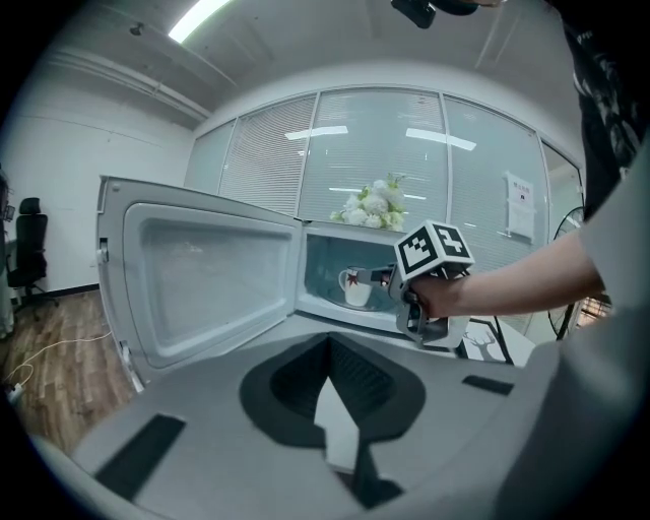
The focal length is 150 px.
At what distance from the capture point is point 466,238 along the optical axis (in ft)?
2.672

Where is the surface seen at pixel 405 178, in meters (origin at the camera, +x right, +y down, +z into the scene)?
(0.540, -0.550, 0.899)

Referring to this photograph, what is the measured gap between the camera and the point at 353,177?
1.005 meters

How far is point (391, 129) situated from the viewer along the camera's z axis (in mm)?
888

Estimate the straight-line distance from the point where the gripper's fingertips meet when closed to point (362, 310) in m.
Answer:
0.294

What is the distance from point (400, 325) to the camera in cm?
21.9

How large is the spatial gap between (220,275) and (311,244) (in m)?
0.250

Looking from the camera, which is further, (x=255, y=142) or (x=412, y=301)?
(x=255, y=142)

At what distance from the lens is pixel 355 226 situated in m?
0.342

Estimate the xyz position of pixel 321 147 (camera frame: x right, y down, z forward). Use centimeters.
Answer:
(-3.5, -88.7, 106.0)

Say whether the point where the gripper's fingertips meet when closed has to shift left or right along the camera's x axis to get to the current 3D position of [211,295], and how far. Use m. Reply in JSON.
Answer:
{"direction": "left", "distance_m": 0.170}

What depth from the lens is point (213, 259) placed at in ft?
0.600

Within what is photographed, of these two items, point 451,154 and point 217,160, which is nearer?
point 451,154

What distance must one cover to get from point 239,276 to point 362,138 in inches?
49.49

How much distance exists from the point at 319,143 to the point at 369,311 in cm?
127.8

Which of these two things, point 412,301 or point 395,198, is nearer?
point 412,301

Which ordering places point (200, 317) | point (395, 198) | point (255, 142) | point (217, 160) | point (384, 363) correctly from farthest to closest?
1. point (217, 160)
2. point (255, 142)
3. point (395, 198)
4. point (200, 317)
5. point (384, 363)

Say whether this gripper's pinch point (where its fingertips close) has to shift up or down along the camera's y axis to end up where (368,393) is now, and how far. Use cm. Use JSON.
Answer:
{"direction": "down", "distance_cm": 1.7}

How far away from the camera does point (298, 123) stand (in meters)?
1.109

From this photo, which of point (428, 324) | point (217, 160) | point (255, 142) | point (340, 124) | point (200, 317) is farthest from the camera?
point (217, 160)

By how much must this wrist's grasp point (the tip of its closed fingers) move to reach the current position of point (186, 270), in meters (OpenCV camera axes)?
(-0.178, -0.039, 0.038)

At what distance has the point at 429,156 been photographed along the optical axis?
2.728ft

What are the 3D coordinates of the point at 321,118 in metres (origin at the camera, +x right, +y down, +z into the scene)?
(-0.038, -1.211, 1.040)

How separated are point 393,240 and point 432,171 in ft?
3.127

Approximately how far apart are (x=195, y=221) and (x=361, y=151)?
3.889 feet

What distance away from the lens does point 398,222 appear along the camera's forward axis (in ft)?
1.157

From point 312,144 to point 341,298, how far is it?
4.094 feet
